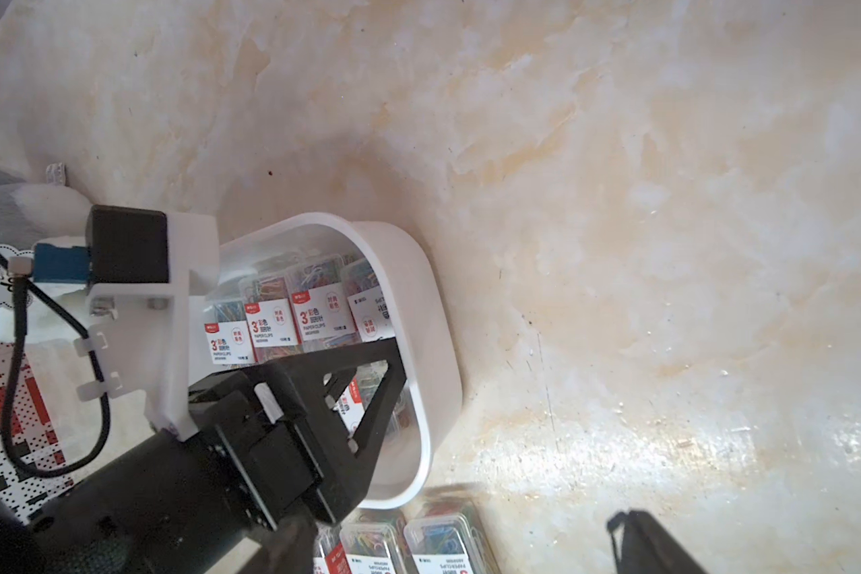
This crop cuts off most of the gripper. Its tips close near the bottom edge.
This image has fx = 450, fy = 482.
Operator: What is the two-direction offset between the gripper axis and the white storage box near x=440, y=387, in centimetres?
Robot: 1.3 centimetres to the left, 7.6 centimetres down.
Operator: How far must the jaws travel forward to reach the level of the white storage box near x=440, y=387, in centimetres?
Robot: Approximately 15.3 centimetres.
